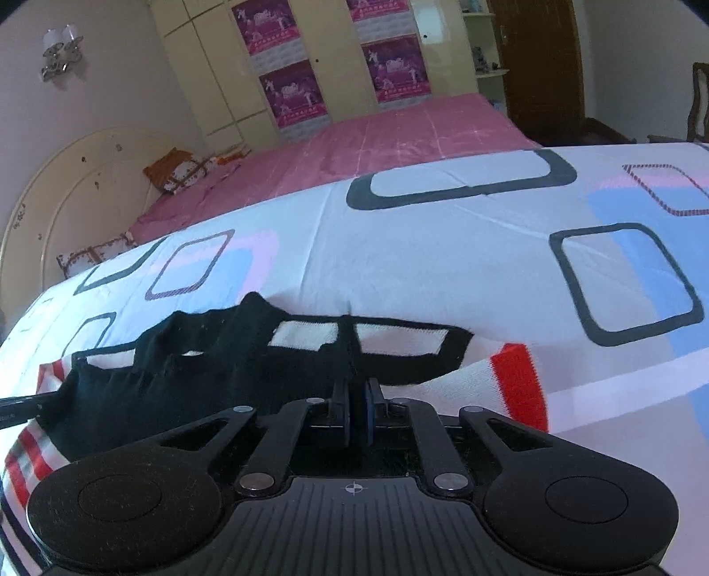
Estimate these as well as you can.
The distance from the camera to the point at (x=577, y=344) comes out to 155 mm.
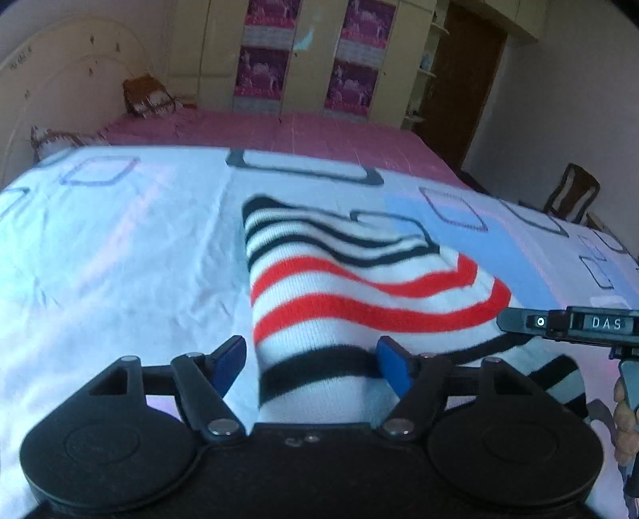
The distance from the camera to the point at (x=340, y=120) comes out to 1732 mm.
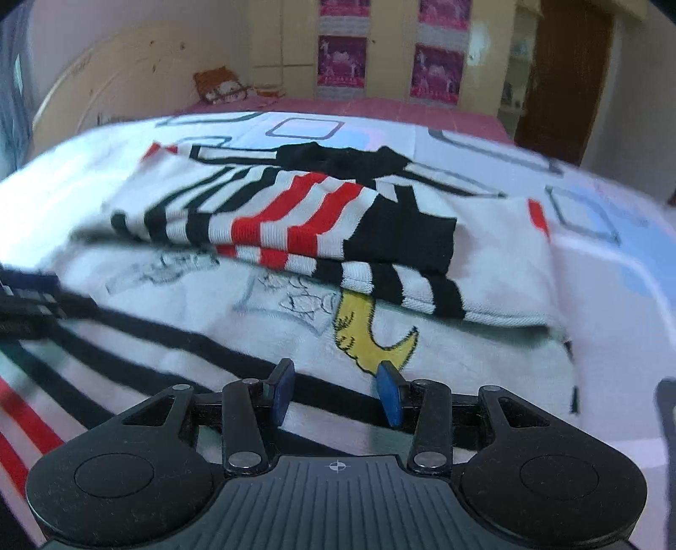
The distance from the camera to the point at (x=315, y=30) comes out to 1783 mm.
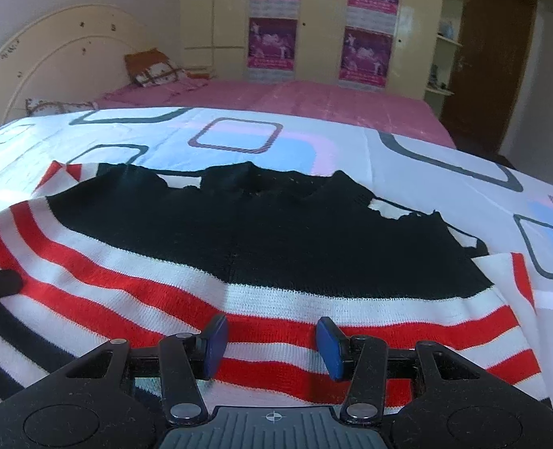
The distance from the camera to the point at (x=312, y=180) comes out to 284 mm.
